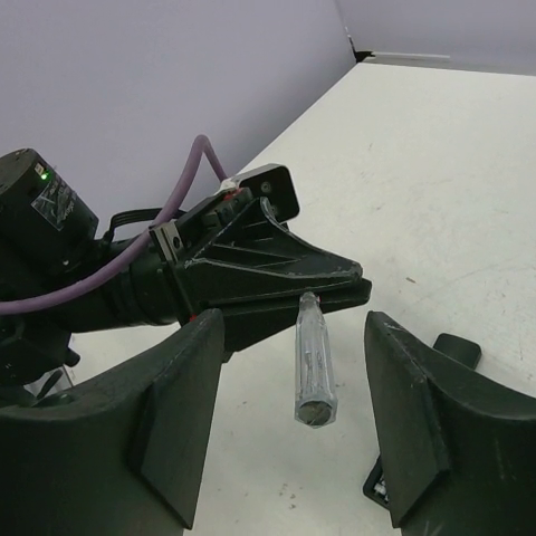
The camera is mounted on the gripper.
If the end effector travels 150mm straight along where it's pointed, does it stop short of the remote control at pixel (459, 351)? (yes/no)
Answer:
no
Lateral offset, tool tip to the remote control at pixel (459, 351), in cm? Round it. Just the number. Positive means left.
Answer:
-14
